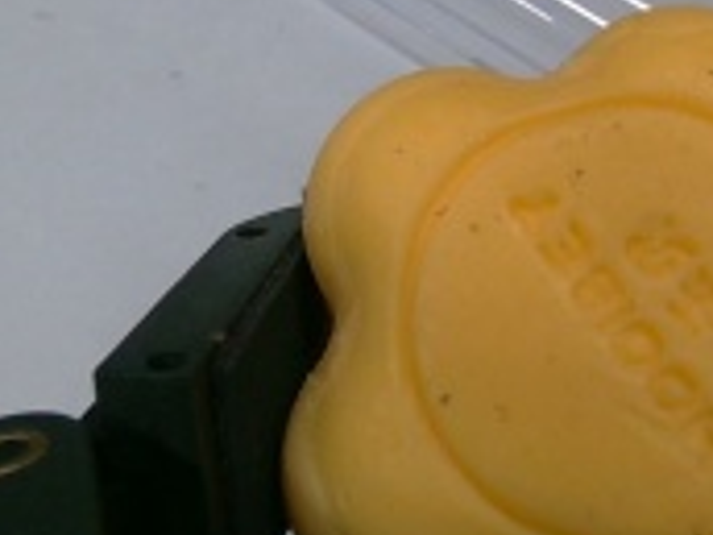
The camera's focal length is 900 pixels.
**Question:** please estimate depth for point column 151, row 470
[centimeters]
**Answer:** 7.1 centimeters or so.

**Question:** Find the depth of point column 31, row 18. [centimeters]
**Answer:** The camera is 22.3 centimeters from point column 31, row 18.

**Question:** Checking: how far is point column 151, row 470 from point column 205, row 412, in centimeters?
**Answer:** 0.6 centimeters

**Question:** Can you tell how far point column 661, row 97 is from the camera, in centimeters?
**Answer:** It's about 6.8 centimeters away.

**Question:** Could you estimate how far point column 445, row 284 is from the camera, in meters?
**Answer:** Close to 0.068 meters.

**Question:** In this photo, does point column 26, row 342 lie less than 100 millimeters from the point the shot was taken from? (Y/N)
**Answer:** N

